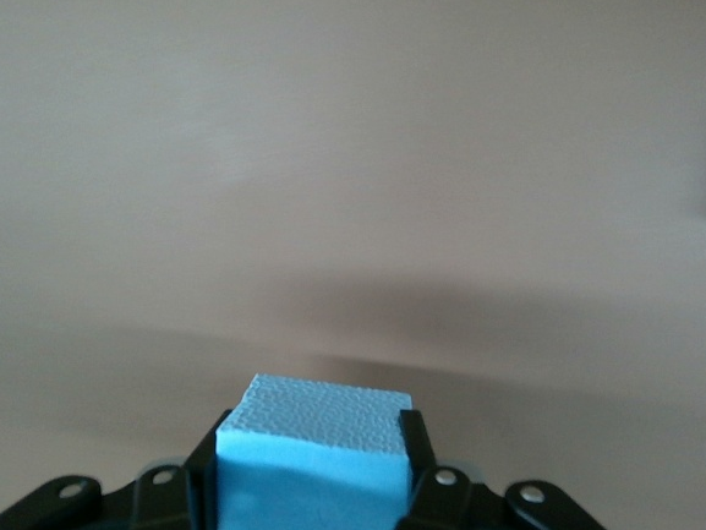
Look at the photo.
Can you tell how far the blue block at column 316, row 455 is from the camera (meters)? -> 0.127 m
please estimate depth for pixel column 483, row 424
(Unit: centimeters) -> 27.6 cm
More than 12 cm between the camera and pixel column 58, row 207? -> Yes
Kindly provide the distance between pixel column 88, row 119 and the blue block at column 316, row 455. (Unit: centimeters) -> 22.6 cm
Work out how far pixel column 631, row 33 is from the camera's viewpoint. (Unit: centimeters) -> 25.2 cm
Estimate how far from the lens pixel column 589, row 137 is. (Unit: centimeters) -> 25.8 cm
